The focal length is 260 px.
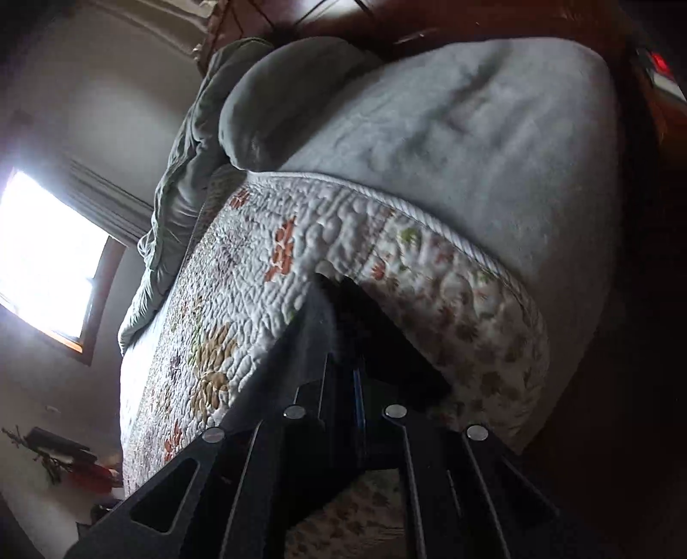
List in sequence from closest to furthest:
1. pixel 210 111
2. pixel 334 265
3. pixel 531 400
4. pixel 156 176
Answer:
1. pixel 531 400
2. pixel 334 265
3. pixel 210 111
4. pixel 156 176

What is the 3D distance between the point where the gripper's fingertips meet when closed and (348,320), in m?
0.039

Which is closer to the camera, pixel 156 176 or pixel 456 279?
pixel 456 279

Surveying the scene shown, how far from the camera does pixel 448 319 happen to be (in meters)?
0.144

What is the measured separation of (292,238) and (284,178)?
17.1 cm

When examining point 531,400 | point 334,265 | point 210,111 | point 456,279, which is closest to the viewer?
point 531,400

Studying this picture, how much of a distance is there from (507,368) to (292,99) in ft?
1.848

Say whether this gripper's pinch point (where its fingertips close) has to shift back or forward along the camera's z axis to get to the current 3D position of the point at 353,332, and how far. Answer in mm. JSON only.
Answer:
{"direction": "forward", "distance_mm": 25}

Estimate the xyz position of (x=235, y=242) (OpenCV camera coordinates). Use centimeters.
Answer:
(-19.3, -9.0, 43.7)

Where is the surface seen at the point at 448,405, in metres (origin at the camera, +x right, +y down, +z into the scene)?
(0.058, 0.062, 0.129)

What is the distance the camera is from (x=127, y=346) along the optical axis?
4.349 ft

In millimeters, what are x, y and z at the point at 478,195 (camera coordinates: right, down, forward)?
(95, -69, 160)

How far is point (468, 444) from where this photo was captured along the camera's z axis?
6.1cm

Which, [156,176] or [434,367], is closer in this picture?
[434,367]

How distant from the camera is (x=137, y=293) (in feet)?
3.973

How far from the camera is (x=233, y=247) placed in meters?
0.435

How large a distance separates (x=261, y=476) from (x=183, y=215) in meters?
0.811

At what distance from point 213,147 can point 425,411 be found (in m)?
0.749

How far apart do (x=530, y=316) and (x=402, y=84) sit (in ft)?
1.181

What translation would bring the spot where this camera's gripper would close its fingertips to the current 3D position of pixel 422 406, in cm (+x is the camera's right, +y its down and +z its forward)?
(4.2, 2.5, 0.1)

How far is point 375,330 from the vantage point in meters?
0.158

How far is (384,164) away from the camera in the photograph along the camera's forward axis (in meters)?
0.230

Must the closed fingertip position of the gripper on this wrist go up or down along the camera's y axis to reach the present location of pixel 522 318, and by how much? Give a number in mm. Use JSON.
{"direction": "up", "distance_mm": 23}

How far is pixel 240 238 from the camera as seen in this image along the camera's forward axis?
42.6 centimetres

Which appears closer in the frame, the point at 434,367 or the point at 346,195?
the point at 434,367

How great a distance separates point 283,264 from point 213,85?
0.704 meters

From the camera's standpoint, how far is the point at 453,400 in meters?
0.128
